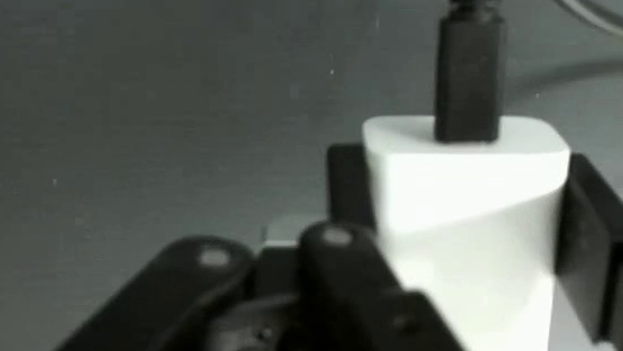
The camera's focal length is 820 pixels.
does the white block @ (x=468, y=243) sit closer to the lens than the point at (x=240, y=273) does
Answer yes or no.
No.
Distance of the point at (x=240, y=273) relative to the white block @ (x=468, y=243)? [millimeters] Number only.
54
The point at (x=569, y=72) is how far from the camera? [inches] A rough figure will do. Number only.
14
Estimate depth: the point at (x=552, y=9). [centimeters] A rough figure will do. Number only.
35
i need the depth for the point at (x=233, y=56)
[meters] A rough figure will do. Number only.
0.35
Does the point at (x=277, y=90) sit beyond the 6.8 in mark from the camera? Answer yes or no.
Yes.
